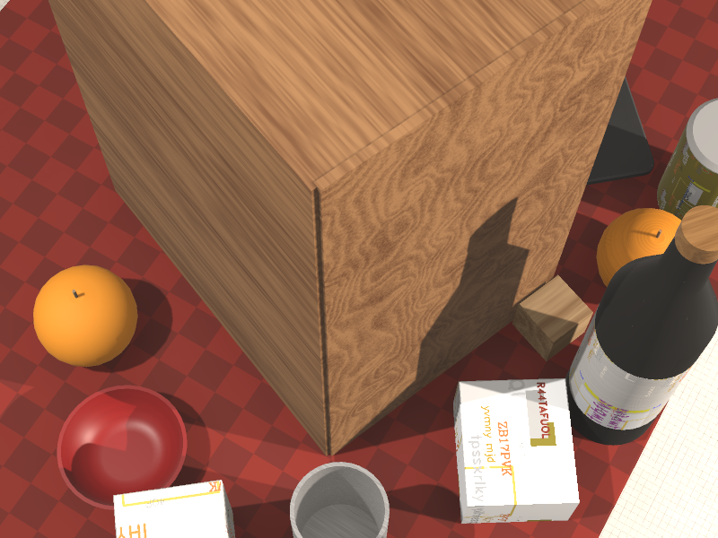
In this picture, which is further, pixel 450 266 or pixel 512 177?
pixel 450 266

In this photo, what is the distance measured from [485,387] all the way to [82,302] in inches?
12.35

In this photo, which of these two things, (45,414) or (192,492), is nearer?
(192,492)

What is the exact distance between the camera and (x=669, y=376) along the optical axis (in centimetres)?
83.3

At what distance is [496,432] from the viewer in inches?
36.15

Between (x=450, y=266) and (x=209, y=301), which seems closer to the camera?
(x=450, y=266)

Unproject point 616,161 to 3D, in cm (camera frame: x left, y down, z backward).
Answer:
(-22.3, -9.3, -107.2)

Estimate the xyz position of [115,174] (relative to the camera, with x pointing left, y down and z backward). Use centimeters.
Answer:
(20.1, -7.8, -101.5)

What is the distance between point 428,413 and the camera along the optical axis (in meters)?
0.981

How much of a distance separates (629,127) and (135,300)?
0.454m

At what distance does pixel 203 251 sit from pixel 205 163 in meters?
0.177

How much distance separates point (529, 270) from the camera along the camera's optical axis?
3.054 ft

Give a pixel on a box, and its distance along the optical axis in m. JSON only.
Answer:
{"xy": [514, 451], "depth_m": 0.912}

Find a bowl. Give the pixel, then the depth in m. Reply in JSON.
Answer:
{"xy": [121, 445], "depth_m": 0.964}

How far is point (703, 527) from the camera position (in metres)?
1.678

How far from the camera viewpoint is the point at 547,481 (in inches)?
35.54

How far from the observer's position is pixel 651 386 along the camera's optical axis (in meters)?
0.847

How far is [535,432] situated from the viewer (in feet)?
3.013

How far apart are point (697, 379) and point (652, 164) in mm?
777
